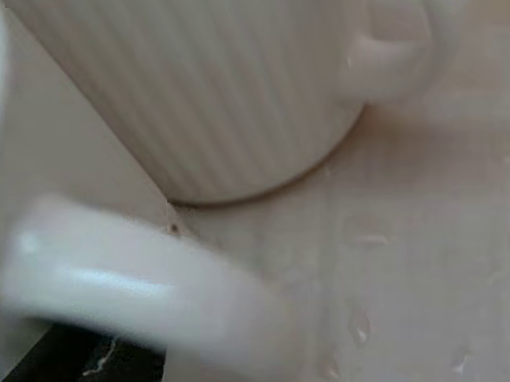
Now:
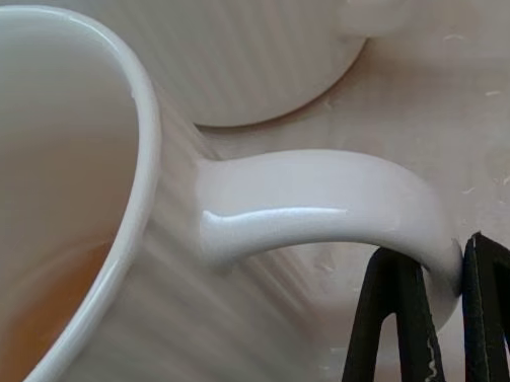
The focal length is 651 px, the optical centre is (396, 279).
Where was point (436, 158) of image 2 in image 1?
[452, 238]
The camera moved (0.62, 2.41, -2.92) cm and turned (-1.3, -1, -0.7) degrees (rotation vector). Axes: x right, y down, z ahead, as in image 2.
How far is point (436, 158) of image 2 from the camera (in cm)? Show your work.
Match in image 1: (452, 238)
Lens distortion: small
Corrected for the turn = (452, 238) rotated by (1.3, 1, 0.7) degrees = (464, 224)
Shift in y = 224 − 158 = 66 px
Pixels from centre = 224 − 279 = -55 px
Depth = (focal length × move down − pixels from centre × move ahead) / shift = (651 × 2.41 − (-55) × (-2.92)) / 66 = (1568.91 − 160.6) / 66 = 1408.31 / 66 = 21.3 cm
